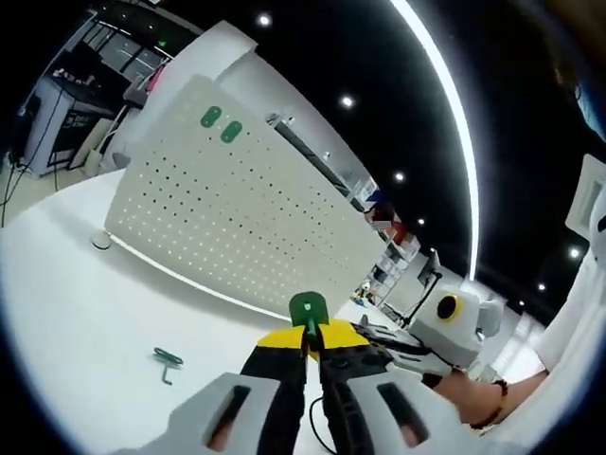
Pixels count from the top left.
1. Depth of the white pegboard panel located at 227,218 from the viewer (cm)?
37.6 centimetres.
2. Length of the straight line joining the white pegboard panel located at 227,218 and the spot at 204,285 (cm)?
17.0 centimetres.
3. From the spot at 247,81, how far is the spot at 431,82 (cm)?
235.4 centimetres.
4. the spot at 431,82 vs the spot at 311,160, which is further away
The spot at 311,160.
